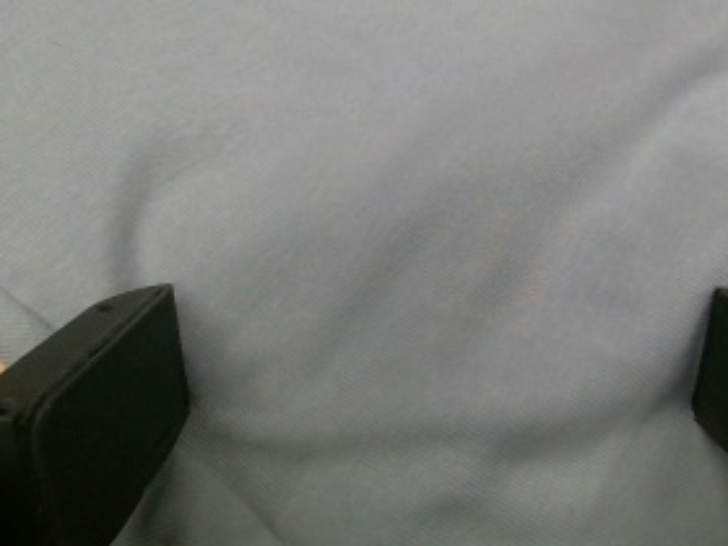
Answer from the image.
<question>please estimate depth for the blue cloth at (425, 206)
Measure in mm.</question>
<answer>109</answer>
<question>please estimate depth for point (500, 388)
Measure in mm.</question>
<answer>97</answer>
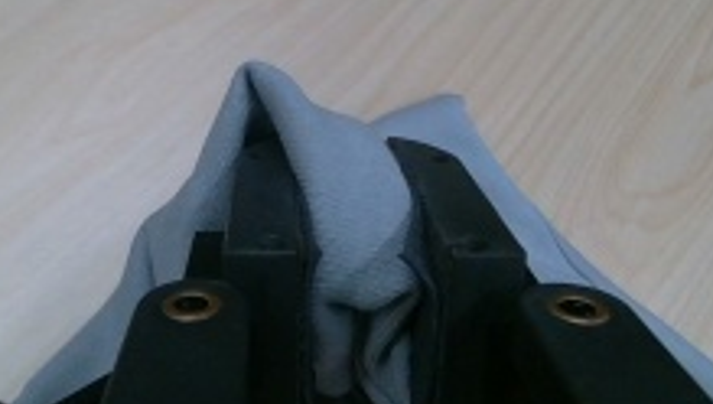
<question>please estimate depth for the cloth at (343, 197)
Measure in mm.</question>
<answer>91</answer>
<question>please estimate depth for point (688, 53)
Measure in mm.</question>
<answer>334</answer>
